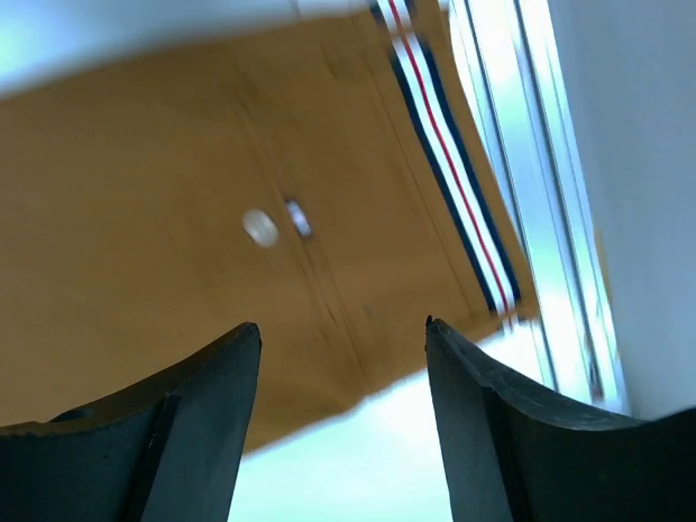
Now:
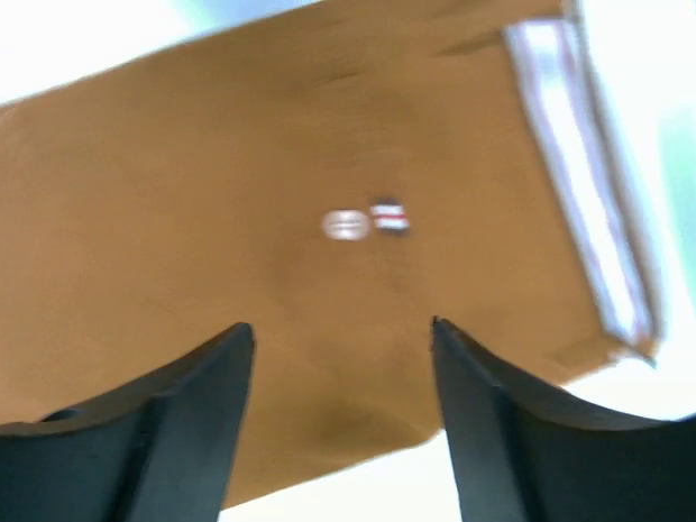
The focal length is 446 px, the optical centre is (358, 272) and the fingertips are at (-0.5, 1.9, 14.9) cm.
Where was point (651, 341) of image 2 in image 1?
[529, 309]
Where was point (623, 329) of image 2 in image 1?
[507, 301]
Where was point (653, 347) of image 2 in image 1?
[531, 312]
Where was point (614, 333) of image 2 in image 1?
[501, 306]
